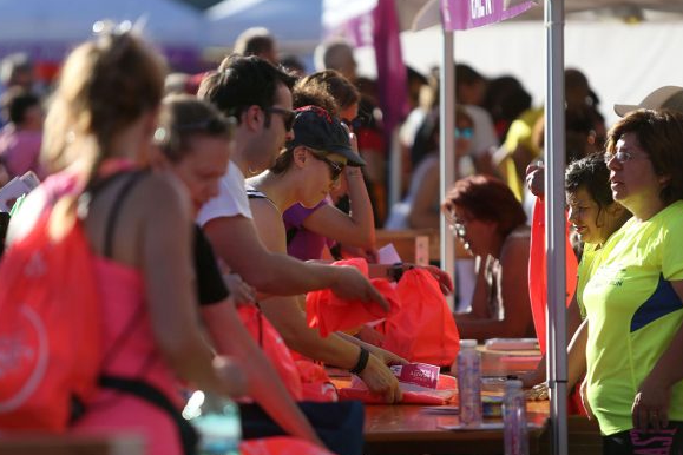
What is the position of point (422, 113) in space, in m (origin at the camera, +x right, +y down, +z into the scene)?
(0.64, -0.90, 22.50)

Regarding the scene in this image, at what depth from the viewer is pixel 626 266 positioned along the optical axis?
8259 millimetres

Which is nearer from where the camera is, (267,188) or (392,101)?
(267,188)

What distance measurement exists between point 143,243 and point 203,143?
31.2 inches

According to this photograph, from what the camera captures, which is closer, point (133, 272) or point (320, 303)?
point (133, 272)

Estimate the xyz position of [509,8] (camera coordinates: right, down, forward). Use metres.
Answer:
(0.51, -0.67, 8.68)

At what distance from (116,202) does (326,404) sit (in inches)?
69.4

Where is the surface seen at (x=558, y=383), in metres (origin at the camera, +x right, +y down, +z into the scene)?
(0.60, 0.43, 7.91)

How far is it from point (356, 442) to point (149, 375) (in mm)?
1597

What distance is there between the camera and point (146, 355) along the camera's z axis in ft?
16.3

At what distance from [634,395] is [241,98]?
1.62 metres

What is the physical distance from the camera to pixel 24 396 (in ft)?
15.8

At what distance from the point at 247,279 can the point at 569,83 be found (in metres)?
9.37

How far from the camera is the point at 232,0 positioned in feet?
84.2

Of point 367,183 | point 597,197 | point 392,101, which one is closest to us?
point 597,197

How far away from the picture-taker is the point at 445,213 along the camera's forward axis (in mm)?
12774

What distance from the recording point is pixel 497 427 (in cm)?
746

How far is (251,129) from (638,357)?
1544mm

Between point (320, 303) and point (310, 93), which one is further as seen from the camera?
point (310, 93)

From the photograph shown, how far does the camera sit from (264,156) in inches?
287

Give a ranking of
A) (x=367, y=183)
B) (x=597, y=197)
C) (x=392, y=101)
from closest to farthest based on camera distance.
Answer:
1. (x=597, y=197)
2. (x=367, y=183)
3. (x=392, y=101)

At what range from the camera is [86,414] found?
16.3 ft

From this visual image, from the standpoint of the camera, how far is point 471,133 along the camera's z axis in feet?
66.1
